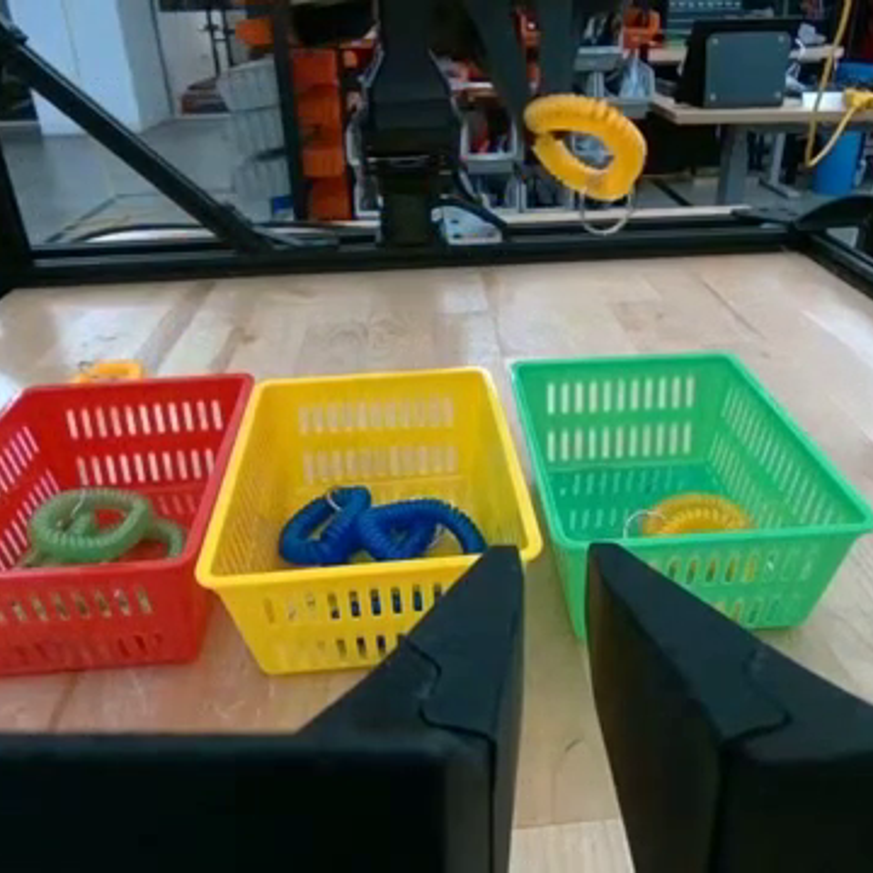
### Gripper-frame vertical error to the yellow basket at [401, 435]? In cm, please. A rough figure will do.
down by 7

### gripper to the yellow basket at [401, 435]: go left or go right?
left

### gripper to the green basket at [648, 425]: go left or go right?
right

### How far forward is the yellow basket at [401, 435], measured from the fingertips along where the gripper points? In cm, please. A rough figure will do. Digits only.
26

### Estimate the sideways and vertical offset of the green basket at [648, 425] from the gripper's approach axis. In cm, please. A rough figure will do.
right by 7 / down by 7

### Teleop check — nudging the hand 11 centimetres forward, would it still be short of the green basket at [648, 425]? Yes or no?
Yes.

